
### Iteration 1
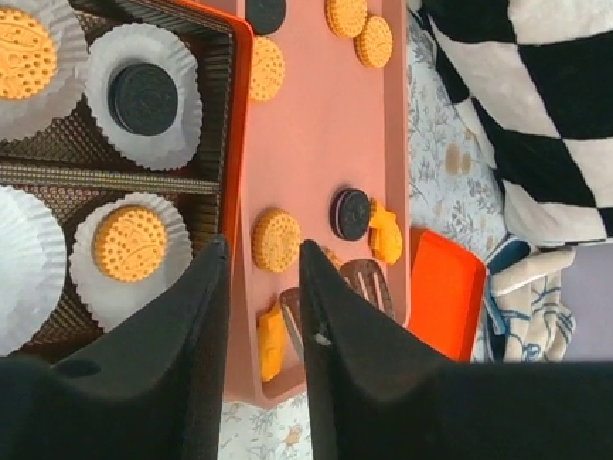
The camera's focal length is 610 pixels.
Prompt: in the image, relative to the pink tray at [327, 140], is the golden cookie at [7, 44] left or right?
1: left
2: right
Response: 1

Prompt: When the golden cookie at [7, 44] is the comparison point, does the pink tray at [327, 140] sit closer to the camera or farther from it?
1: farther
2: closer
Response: 1

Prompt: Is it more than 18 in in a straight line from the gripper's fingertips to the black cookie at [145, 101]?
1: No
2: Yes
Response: 1

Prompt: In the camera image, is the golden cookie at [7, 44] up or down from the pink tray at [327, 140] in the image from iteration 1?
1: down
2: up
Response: 2


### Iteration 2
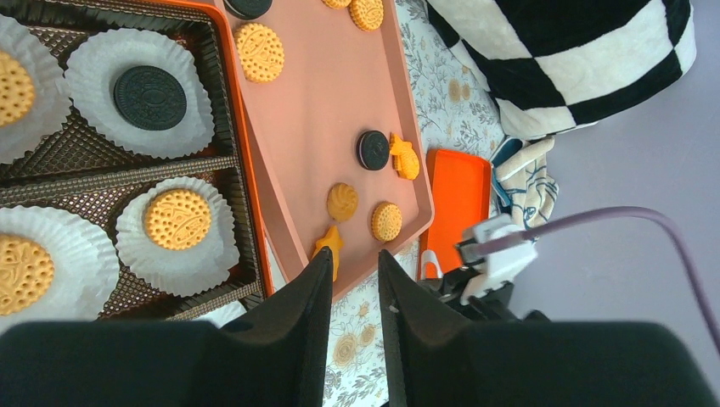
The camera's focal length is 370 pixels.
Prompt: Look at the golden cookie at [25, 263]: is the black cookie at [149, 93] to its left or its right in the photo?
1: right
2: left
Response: 1

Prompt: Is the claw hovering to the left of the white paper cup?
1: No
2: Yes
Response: 1

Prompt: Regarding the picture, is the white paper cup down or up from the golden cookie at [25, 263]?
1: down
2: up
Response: 2

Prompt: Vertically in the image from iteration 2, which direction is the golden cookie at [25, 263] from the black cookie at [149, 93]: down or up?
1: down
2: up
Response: 1

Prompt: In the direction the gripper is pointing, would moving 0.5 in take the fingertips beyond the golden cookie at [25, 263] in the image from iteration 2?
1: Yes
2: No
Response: 2

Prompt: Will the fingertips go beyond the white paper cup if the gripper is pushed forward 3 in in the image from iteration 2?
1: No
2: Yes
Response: 1

